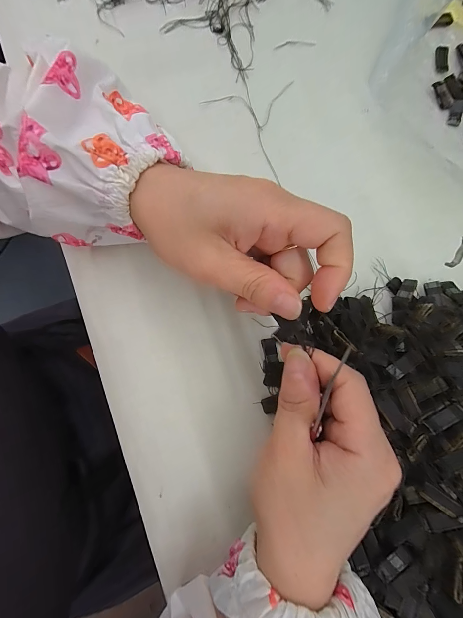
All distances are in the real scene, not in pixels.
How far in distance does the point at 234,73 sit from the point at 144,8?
10.7cm

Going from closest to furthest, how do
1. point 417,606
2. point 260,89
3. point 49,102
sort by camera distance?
1. point 49,102
2. point 417,606
3. point 260,89

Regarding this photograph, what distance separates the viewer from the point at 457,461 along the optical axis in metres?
0.167

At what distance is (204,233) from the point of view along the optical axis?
12.7cm

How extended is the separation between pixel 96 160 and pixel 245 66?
7.65 inches

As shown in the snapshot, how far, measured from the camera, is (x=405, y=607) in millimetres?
167

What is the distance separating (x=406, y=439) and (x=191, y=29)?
376 mm

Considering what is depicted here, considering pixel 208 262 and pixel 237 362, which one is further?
pixel 237 362

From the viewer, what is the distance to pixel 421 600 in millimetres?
165

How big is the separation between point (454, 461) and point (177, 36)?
38.8cm

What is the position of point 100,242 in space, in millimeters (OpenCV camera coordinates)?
(-91, -46, 193)

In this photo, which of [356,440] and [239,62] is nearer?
[356,440]

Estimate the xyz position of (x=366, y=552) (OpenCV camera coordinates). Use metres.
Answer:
(0.088, 0.158, 0.180)

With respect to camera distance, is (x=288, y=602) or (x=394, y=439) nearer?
(x=288, y=602)

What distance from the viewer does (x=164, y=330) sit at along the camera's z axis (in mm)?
208

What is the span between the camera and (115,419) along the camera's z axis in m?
0.196

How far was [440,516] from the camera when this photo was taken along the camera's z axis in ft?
0.540

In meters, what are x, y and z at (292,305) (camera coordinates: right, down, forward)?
(0.030, -0.002, 0.135)

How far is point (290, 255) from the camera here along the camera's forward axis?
14.1cm

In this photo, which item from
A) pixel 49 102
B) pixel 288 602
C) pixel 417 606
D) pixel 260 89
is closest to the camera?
pixel 288 602

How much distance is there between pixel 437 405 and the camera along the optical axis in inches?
7.10

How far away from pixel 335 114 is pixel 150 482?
1.080ft

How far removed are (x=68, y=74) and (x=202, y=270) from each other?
0.130 metres
